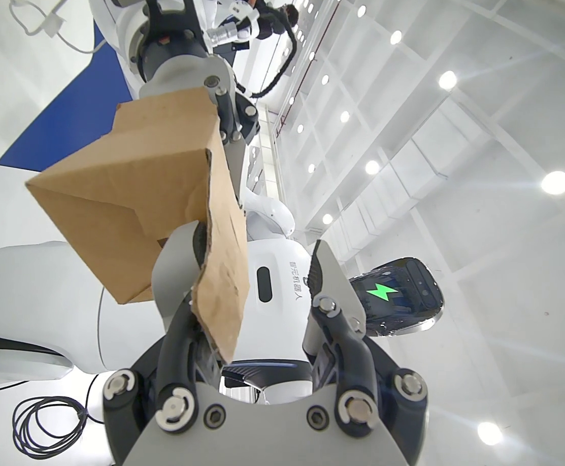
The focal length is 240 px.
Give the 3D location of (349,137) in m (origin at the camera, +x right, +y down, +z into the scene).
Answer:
(1.586, -2.255, 5.977)

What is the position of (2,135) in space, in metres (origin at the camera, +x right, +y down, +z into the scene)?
(-0.384, -0.138, 0.288)

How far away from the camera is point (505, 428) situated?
2.454m

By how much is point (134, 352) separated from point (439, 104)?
587.1 centimetres

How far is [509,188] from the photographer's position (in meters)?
3.336

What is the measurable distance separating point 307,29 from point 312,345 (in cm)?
881.7

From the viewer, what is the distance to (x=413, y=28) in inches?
185.27

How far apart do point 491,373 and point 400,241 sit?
243.6cm

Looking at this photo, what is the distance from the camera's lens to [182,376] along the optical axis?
0.063 meters

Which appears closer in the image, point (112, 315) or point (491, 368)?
point (112, 315)

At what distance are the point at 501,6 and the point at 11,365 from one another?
609.0cm

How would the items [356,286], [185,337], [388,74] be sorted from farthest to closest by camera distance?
1. [388,74]
2. [356,286]
3. [185,337]

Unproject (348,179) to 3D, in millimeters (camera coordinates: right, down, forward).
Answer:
(1519, -1231, 5793)

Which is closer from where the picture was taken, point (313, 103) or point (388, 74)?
point (388, 74)

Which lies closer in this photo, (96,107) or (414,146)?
(96,107)

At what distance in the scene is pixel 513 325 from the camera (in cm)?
280.1

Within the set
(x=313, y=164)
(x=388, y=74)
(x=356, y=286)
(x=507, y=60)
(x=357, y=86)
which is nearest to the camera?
(x=356, y=286)

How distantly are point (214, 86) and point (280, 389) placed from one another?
0.446m

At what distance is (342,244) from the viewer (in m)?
5.693

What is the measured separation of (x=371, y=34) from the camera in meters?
5.619

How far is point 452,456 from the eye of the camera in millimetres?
2813

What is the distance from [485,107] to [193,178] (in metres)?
5.263

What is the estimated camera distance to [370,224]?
5.097 meters
